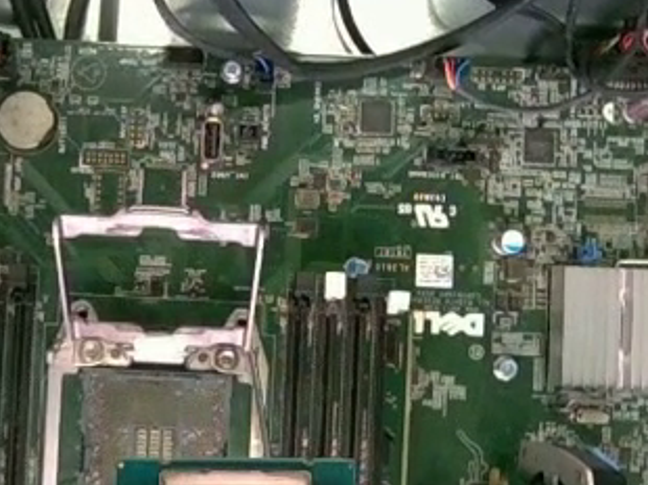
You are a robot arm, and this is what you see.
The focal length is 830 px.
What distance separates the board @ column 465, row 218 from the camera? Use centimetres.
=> The camera is 30.2 centimetres from the board @ column 465, row 218.
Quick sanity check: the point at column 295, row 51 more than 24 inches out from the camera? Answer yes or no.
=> no
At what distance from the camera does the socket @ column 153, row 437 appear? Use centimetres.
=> That's 27.8 centimetres.
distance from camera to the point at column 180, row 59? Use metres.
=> Looks like 0.286 metres.
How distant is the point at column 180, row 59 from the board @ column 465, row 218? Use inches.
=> 4.5 inches or so.
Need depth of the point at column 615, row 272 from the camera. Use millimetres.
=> I'd say 301 millimetres.
